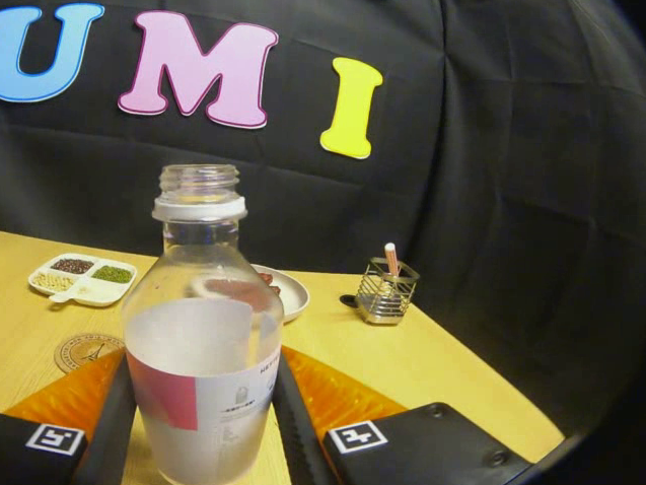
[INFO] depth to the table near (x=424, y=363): 16.8 in.
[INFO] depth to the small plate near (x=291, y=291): 21.6 in.
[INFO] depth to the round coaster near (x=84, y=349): 9.6 in.
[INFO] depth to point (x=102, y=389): 3.5 in.
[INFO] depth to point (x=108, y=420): 2.9 in.
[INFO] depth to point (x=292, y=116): 28.7 in.
